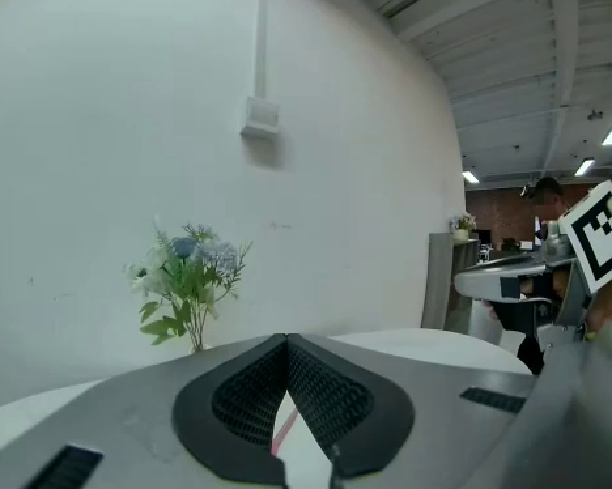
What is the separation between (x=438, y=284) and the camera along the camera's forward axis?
1.000 metres

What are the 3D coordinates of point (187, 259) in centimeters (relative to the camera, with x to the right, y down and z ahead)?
(-15.7, 2.1, 23.5)

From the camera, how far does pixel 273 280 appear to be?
1.597 feet

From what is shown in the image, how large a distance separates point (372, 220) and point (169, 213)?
2.083 ft

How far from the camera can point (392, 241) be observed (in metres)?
0.804

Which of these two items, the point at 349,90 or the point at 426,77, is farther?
the point at 426,77

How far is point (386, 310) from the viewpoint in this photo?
0.810 meters

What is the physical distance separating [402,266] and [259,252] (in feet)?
2.241

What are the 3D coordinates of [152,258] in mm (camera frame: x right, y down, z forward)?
(-189, 18, 201)

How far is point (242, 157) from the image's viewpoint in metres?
0.418

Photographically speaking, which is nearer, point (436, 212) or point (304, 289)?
point (304, 289)

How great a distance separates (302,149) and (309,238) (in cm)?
24.9

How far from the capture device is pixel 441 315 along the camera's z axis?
984 millimetres

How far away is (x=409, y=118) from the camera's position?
914mm

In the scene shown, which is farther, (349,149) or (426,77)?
(426,77)

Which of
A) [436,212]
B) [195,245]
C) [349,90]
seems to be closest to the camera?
[195,245]

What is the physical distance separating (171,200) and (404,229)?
887 millimetres

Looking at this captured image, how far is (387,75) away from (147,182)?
1164 millimetres

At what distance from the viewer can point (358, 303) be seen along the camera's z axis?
0.693 meters

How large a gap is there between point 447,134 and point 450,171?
1.189 feet

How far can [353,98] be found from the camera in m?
0.638

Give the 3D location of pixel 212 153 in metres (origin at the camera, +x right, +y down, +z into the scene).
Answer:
(-0.200, -0.200, 0.376)

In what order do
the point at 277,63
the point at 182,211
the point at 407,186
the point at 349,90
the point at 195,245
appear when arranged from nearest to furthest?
1. the point at 195,245
2. the point at 182,211
3. the point at 277,63
4. the point at 349,90
5. the point at 407,186
